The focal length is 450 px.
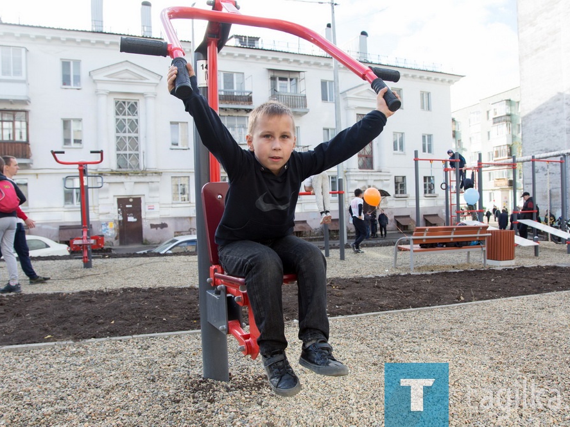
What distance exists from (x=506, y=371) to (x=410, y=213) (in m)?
29.1

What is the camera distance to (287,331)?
4238 millimetres

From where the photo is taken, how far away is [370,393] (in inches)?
111

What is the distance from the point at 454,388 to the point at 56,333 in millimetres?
3443

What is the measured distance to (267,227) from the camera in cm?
238

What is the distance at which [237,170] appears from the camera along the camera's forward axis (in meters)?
2.31

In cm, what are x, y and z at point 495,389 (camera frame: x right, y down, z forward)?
(134, 112, 285)

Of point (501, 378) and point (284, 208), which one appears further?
point (501, 378)

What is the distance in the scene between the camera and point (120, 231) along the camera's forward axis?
82.5ft

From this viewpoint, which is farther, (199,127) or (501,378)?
(501,378)

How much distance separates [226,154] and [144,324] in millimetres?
2859

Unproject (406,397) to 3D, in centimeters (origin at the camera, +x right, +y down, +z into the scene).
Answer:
(75, 114, 278)

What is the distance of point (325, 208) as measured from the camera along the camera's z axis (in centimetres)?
929

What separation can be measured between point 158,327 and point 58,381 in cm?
133

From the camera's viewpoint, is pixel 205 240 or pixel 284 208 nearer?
pixel 284 208

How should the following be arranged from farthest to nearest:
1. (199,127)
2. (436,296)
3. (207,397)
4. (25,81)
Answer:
(25,81) > (436,296) > (207,397) > (199,127)

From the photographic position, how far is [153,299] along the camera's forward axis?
225 inches

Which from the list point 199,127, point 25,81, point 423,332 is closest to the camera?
point 199,127

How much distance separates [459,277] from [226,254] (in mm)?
6267

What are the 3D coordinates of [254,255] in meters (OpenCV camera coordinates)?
(-0.14, 0.20, 2.14)

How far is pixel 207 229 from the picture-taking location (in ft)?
8.59

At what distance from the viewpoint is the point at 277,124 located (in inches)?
89.9

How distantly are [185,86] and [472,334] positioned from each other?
11.0 feet
